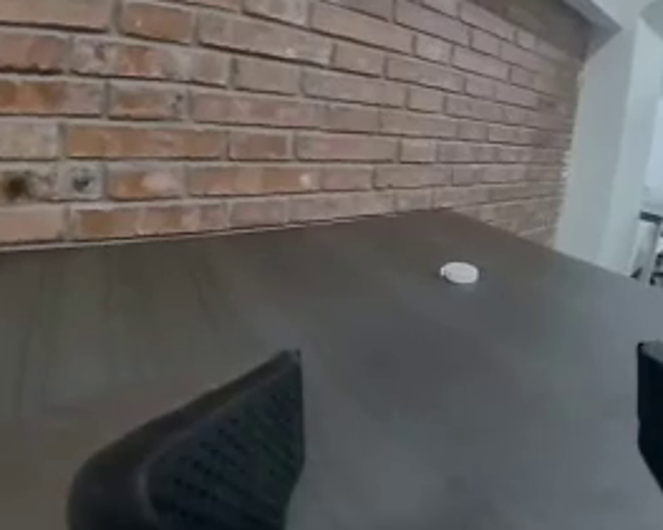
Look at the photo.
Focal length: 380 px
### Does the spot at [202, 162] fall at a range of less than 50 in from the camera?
Yes

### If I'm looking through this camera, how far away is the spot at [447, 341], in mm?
Approx. 433 mm

